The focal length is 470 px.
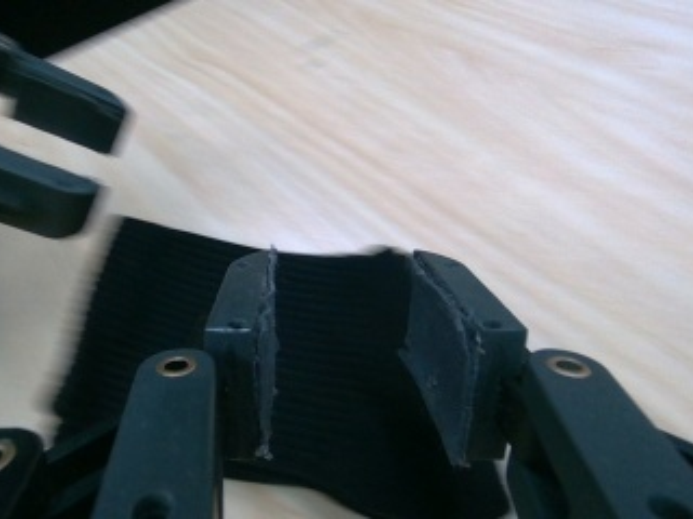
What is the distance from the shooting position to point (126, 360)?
0.586 ft

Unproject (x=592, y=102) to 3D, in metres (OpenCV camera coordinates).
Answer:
(0.124, -0.080, 0.250)

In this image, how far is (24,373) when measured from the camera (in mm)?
179

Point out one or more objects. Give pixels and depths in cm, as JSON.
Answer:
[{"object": "cloth", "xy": [170, 314], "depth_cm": 18.9}]

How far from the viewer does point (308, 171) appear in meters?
0.237

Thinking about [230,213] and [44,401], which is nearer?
[44,401]

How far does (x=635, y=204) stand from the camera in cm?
20.7

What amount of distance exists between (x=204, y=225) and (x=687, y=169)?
0.216m

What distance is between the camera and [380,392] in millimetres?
153

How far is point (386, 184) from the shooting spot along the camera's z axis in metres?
0.226

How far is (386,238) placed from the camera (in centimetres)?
20.6

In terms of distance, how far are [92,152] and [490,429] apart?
0.270 metres

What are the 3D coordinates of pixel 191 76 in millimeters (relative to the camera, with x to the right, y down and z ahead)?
(-104, -123, 306)

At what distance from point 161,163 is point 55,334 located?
109 millimetres

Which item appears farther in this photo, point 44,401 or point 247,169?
point 247,169

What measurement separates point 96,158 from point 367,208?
0.164 meters

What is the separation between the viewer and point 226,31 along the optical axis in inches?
13.34

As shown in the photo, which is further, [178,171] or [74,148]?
[74,148]
